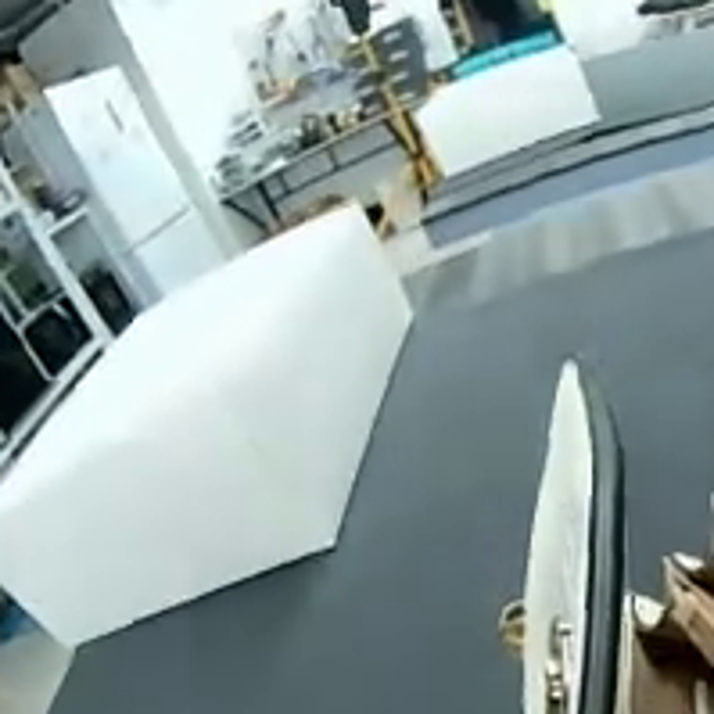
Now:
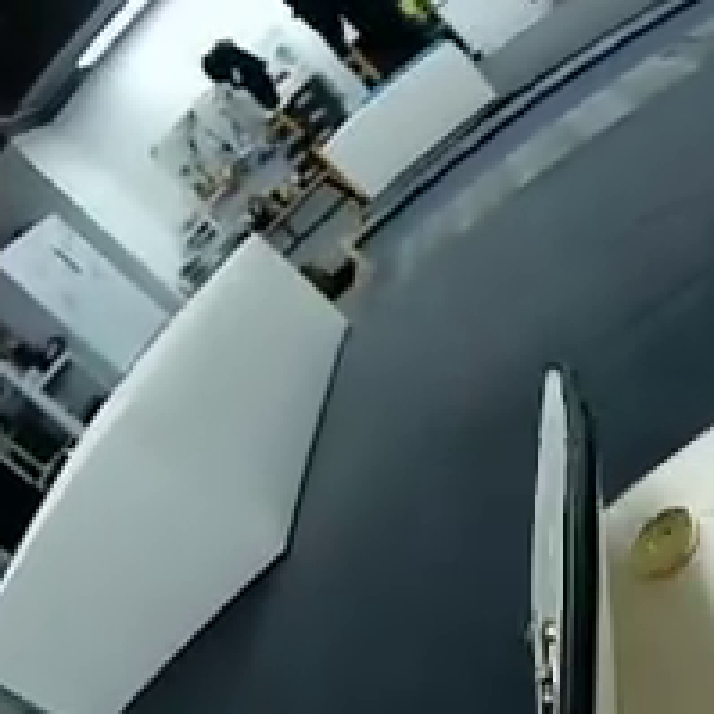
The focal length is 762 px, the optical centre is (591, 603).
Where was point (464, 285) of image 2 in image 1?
[551, 333]
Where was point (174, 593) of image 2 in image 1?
[204, 543]
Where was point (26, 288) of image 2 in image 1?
[67, 132]
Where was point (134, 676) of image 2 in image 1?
[141, 604]
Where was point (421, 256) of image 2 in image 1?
[504, 279]
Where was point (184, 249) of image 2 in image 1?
[227, 142]
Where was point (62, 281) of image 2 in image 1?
[103, 136]
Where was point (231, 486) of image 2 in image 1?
[297, 463]
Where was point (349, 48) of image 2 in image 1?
[453, 2]
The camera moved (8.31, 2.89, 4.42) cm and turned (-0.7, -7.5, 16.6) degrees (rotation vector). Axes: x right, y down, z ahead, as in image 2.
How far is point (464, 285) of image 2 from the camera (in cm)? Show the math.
Same point in image 1: (551, 333)
Lens distortion: too large to triangulate
Estimated depth ≈ 56.9 cm
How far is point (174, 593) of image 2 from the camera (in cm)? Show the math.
Same point in image 1: (204, 543)
Lens distortion: too large to triangulate
Estimated depth ≈ 47.9 cm
